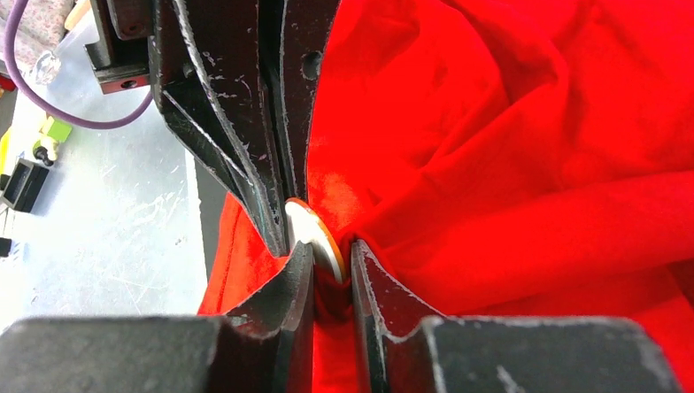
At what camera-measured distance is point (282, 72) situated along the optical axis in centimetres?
11.9

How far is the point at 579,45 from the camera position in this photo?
0.206 m

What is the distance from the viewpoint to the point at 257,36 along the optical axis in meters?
0.105

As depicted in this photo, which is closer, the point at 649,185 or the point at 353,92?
the point at 649,185

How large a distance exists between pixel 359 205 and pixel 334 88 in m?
0.091

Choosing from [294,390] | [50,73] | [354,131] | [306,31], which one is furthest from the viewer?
[50,73]

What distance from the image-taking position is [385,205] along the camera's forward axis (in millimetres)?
205

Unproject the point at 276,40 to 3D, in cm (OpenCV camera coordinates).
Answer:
(-2.1, -4.6, 11.2)

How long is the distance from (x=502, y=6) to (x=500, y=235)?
0.134 metres

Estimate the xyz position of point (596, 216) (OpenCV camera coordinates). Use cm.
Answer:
(10.1, 0.8, 15.6)

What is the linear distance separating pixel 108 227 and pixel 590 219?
44.4 cm

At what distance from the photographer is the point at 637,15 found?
0.641 ft

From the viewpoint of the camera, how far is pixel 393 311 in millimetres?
79

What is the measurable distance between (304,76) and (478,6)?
0.162 m

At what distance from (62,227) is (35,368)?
55.3cm

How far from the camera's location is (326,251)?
129mm

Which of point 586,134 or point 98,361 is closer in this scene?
point 98,361

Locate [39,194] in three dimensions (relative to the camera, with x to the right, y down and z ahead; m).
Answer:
(-0.444, -0.003, 0.538)

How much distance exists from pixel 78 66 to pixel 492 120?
669mm

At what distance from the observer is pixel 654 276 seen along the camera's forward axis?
15.3 centimetres

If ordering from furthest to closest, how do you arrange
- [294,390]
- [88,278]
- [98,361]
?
[88,278], [294,390], [98,361]

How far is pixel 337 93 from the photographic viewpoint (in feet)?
0.914

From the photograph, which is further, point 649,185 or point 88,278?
point 88,278
